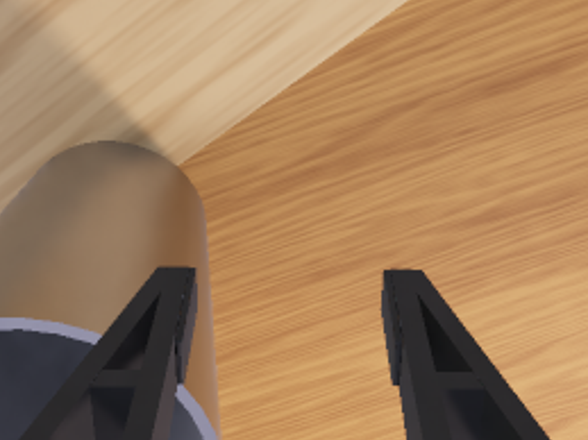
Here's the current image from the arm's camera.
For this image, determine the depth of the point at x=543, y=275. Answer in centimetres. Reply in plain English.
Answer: From the viewpoint of this photo, the point at x=543, y=275 is 31.5cm away.
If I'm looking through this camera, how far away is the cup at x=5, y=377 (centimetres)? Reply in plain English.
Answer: Measured from the camera, the cup at x=5, y=377 is 26.9cm away.
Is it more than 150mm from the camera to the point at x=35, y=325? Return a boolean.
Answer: True
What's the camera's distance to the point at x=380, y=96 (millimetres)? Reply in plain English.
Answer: In this image, the depth of the point at x=380, y=96 is roughly 279mm.
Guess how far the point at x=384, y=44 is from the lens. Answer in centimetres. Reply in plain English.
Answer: The depth of the point at x=384, y=44 is 27.0cm.
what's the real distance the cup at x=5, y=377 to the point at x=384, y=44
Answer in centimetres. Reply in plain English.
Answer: The cup at x=5, y=377 and the point at x=384, y=44 sit about 15.1cm from each other.
